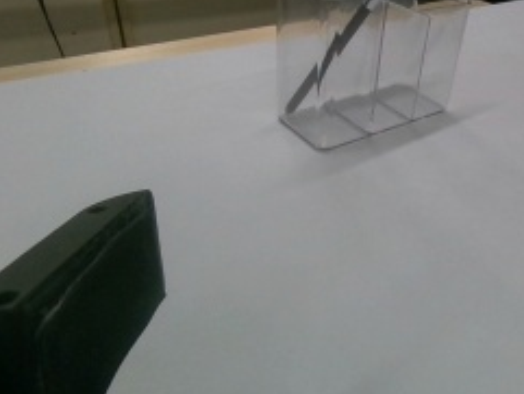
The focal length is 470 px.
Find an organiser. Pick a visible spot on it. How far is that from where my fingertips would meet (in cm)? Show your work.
Where the fingertips would meet: at (375, 207), depth ~ 11.4 cm
Organiser: at (364, 64), depth ~ 29.5 cm
Ahead = object depth - fingertip depth = 29.5 - 11.4 = 18.1 cm
Right of the fingertips ~ 0.8 cm
Down from the fingertips ~ -7.8 cm
Straight-line distance = sqrt(ahead**2 + right**2 + down**2) = sqrt(18.1**2 + 0.8**2 + (-7.8)**2) = 19.7 cm
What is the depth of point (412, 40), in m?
0.310
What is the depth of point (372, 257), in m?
0.238
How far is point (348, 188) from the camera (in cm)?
28.5
